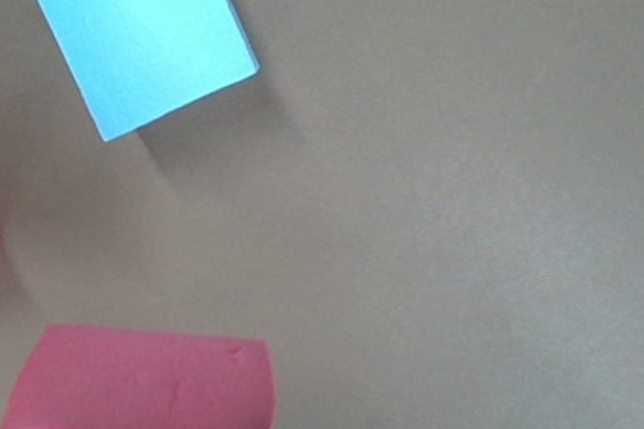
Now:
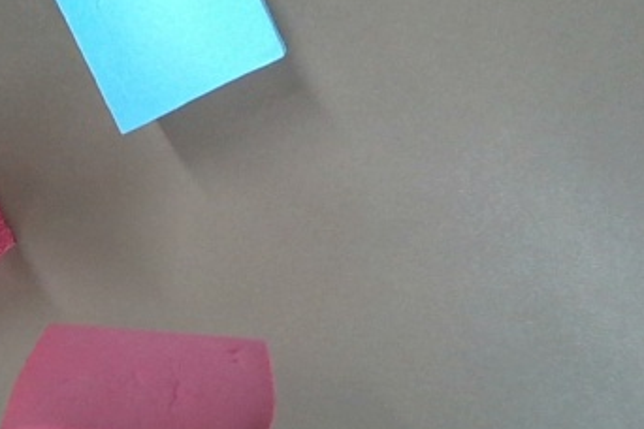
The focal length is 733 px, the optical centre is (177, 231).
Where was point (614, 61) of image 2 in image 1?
[560, 84]
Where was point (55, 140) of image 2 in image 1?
[39, 146]
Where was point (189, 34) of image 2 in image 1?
[168, 51]
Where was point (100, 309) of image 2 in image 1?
[79, 309]
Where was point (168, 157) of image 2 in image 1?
[146, 165]
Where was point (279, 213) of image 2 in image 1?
[250, 220]
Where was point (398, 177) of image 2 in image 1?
[361, 188]
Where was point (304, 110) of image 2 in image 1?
[274, 123]
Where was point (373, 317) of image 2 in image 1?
[337, 319]
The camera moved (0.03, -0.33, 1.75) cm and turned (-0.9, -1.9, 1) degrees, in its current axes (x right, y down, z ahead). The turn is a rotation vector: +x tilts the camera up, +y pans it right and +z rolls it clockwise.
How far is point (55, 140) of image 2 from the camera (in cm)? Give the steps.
In image 1: (39, 146)
Lens distortion: small
Corrected for the turn = (39, 146) rotated by (0.9, 1.9, -1) degrees = (62, 137)
Disparity in x = 62 − 55 = 7 px, too small to triangulate
Depth by eye ≈ 30.9 cm
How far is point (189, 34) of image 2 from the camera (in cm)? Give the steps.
In image 1: (168, 51)
Lens distortion: small
Corrected for the turn = (168, 51) rotated by (0.9, 1.9, -1) degrees = (189, 39)
Disparity in y = 39 − 34 = 5 px, too small to triangulate
Depth by eye ≈ 23.1 cm
